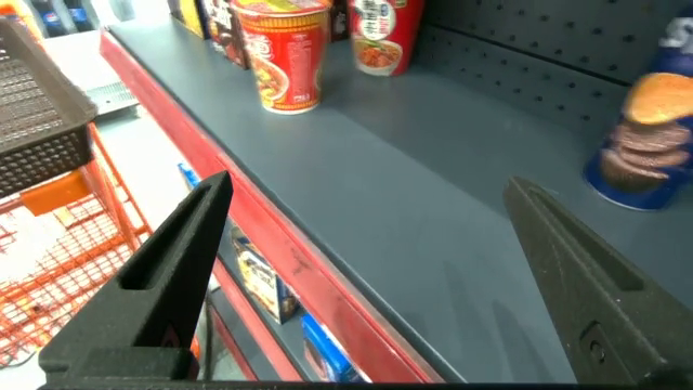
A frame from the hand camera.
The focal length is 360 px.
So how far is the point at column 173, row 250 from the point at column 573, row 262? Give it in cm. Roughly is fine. 10 cm
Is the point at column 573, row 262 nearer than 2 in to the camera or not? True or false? false
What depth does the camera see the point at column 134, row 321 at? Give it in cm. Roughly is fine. 7 cm
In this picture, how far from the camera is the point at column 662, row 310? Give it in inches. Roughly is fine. 3 in
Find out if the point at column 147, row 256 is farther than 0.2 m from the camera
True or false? false
